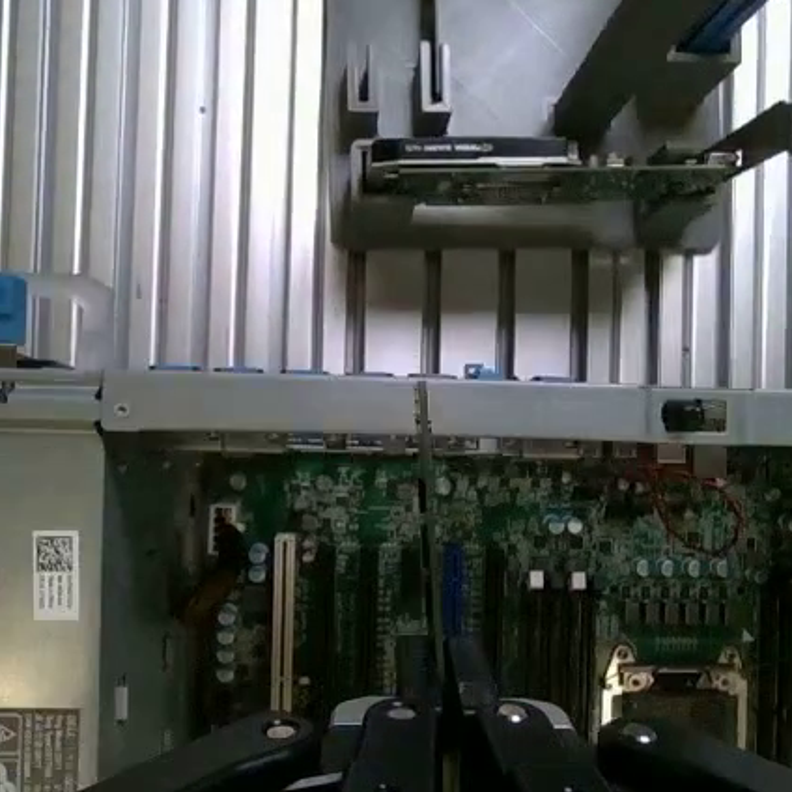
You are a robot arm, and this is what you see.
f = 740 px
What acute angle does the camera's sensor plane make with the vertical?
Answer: 82°
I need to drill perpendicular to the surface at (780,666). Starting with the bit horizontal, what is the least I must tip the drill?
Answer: 88°
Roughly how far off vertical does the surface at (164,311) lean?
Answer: 90°
